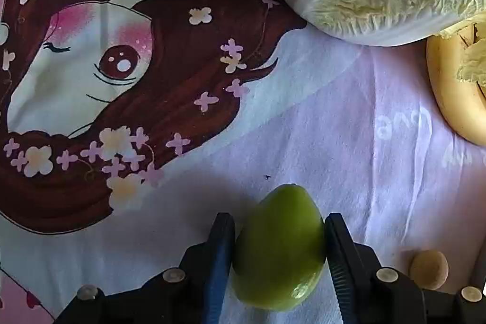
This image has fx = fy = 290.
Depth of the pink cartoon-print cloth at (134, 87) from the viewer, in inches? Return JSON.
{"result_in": 4.8}

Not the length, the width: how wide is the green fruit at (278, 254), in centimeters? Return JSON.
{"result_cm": 3.4}

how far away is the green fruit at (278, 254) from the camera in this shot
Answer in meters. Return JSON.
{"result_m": 0.098}

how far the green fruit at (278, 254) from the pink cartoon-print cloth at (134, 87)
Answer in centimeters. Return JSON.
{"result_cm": 9.7}

